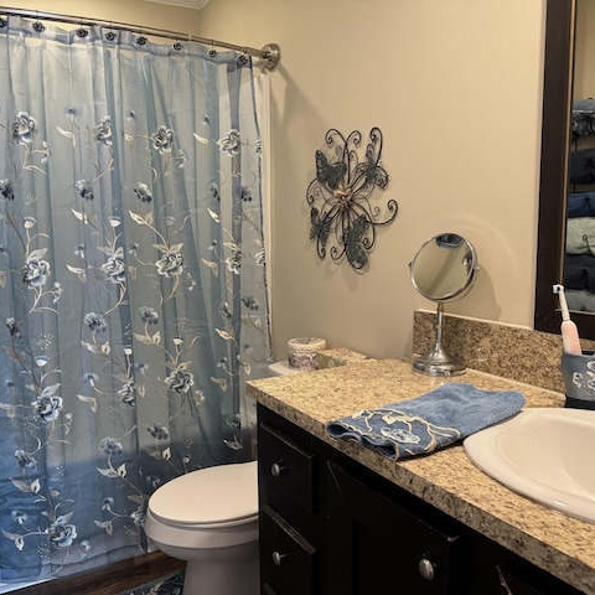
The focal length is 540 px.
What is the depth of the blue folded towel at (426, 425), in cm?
99.0
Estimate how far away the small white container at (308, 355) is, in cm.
193.8
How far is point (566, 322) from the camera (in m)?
1.103
